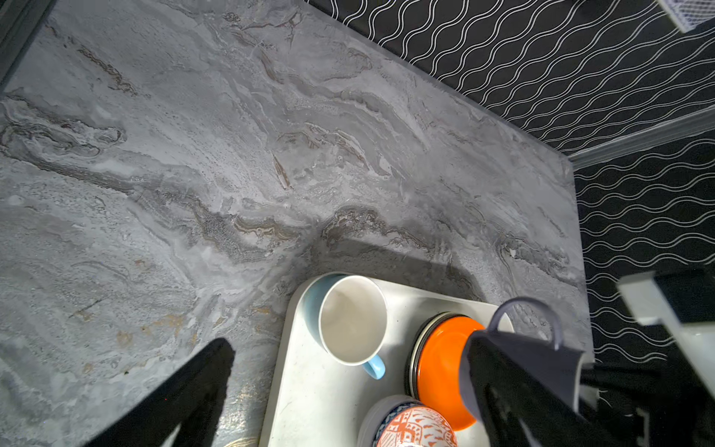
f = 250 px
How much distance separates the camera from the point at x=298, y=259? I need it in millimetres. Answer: 358 mm or so.
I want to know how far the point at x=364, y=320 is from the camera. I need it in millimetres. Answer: I'd say 307 mm.
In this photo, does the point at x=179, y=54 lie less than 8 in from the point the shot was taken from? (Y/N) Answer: N
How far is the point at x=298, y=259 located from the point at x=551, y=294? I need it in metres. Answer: Around 0.608 m.
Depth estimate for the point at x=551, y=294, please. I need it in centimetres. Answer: 59.1 cm or so.
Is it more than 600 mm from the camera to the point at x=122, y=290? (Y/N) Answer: N
